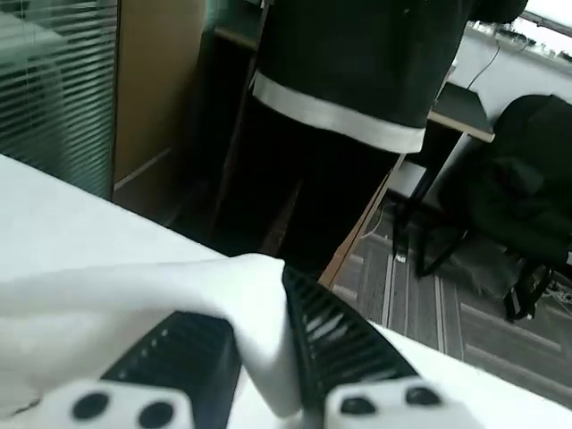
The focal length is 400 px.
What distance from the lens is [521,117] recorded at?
82.27 inches

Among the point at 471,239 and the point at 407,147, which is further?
the point at 471,239

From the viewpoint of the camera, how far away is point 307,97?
828 mm

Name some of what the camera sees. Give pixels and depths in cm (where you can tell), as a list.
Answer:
- white shirt (108, 305)
- black chair (527, 206): 196.2 cm

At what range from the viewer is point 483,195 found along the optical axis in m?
2.018

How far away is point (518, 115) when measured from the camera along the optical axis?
6.888 ft

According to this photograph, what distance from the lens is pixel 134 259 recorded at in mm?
541

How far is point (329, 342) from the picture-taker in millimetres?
96

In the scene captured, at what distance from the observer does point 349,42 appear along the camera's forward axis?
76.0cm

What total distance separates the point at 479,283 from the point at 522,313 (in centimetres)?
25.5

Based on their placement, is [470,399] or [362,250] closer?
[470,399]

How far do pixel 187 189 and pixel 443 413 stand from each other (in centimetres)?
226.5

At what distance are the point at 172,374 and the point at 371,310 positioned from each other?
187.0cm

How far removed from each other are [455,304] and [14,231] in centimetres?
202.8

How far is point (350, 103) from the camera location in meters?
0.815

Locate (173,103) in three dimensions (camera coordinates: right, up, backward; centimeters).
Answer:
(-53.5, 49.8, -180.1)

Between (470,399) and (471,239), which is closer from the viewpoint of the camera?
(470,399)

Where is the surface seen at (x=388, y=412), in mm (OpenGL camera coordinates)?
(17, -35, -72)
